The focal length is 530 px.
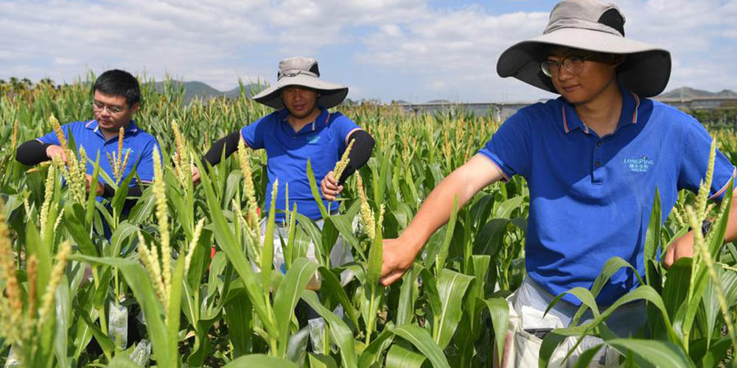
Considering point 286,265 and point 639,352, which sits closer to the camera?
point 639,352

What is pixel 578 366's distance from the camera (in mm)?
1175

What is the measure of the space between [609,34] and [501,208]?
3.53 ft

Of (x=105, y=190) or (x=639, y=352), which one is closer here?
(x=639, y=352)

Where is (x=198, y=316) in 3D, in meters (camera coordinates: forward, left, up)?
(1.74, 0.55, -0.43)

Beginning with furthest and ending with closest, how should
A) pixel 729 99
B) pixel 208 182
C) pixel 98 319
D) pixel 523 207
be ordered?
pixel 729 99 > pixel 523 207 > pixel 98 319 > pixel 208 182

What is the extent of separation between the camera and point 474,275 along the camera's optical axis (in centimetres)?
186

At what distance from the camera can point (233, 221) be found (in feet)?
5.57

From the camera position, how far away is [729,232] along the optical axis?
1.48 metres

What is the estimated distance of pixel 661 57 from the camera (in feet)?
5.35

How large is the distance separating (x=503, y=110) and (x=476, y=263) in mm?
15232

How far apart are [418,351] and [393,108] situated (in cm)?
1003

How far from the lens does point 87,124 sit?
2.95 metres

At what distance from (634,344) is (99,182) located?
223 centimetres

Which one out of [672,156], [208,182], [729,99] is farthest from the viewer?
[729,99]

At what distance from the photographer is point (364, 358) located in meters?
1.51

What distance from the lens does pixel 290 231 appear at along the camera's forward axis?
150 cm

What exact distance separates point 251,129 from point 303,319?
1.21 m

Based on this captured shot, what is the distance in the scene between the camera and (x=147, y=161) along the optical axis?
2887 millimetres

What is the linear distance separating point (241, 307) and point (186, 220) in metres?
0.39

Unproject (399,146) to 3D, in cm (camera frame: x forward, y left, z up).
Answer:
(509, -29, 36)

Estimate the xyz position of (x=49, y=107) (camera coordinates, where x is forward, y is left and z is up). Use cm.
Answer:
(624, 374, 89)

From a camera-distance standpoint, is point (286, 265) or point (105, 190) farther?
point (105, 190)
